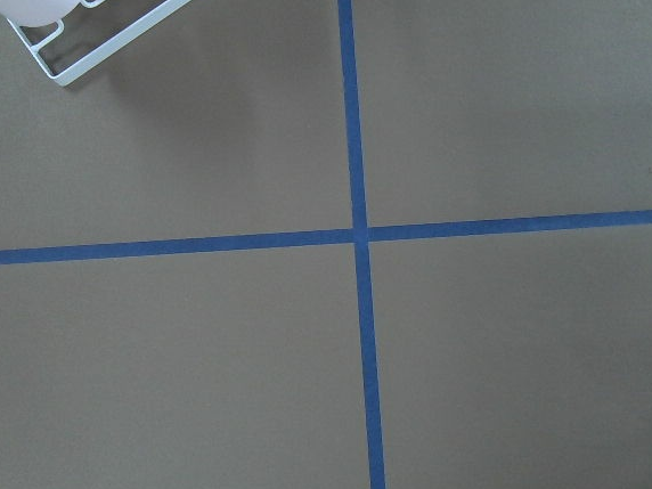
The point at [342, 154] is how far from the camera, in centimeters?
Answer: 37.2 cm
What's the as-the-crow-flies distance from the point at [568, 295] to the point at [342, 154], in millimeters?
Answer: 183 mm
